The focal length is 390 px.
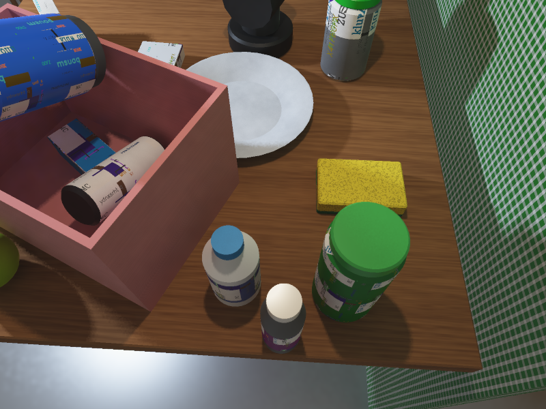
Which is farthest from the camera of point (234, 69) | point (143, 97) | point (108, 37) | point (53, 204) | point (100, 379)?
point (100, 379)

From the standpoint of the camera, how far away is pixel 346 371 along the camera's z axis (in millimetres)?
1228

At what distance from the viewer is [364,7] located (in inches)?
20.54

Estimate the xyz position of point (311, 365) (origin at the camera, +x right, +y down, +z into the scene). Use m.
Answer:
(0.124, 0.515, 1.237)

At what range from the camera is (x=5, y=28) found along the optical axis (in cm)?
33.8

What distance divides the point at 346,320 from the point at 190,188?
0.22 metres

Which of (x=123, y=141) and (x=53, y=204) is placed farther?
(x=123, y=141)

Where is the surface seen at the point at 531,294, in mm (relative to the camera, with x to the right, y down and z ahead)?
(298, 104, 446)

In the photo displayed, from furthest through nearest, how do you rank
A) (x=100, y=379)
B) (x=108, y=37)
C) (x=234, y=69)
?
(x=100, y=379) > (x=108, y=37) > (x=234, y=69)

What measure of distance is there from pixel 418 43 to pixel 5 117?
84.8 cm

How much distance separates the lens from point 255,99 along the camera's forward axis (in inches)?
23.82

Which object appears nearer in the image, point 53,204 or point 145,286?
point 145,286

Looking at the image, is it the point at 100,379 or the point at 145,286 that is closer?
the point at 145,286

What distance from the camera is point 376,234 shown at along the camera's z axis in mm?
319

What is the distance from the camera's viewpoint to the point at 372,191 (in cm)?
49.0

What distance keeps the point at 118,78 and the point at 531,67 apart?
19.53 inches

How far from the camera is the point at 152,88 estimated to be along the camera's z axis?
437mm

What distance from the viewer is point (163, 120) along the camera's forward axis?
480mm

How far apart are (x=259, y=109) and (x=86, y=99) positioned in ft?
0.80

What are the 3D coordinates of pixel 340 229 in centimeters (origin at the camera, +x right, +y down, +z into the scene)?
(5.6, 2.1, 32.2)

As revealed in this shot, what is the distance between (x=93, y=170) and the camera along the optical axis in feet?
1.43

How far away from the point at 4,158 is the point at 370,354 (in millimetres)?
530

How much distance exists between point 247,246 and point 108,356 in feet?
3.63
